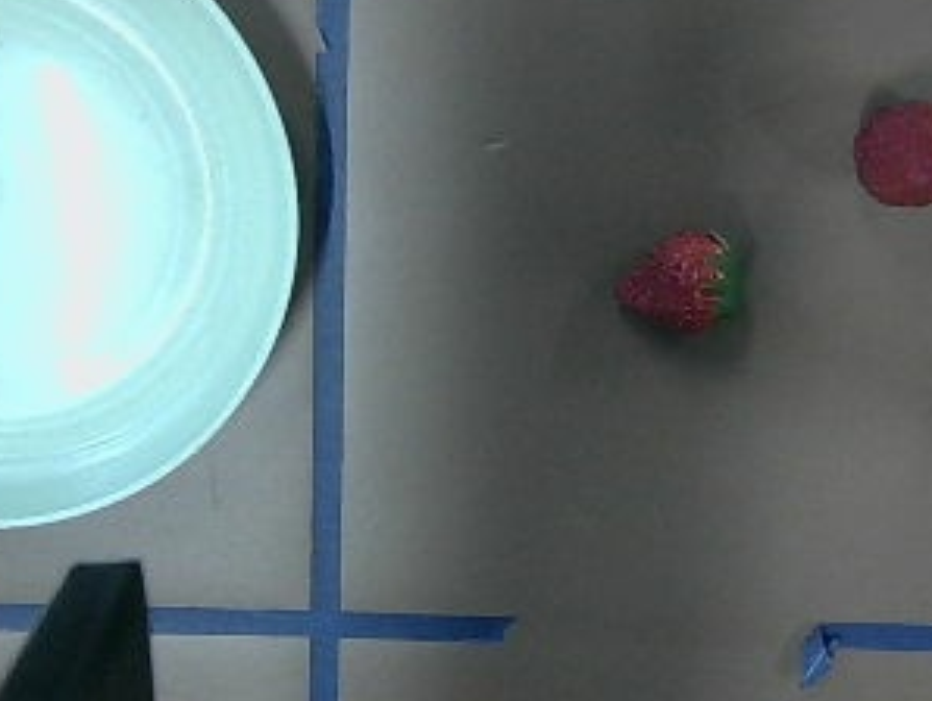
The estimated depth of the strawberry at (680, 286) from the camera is 42.7 cm.
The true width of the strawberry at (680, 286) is 3.6 cm.
